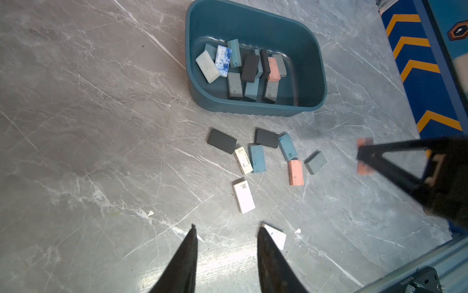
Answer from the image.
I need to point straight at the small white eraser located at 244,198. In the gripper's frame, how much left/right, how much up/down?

0.025m to the right / 0.105m down

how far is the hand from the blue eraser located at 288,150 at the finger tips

Approximately 0.244m

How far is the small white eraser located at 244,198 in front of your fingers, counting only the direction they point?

Approximately 0.136m

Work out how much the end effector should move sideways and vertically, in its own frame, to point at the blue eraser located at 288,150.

0.112m to the right / 0.061m down

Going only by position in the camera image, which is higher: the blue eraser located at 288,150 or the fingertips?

The blue eraser located at 288,150

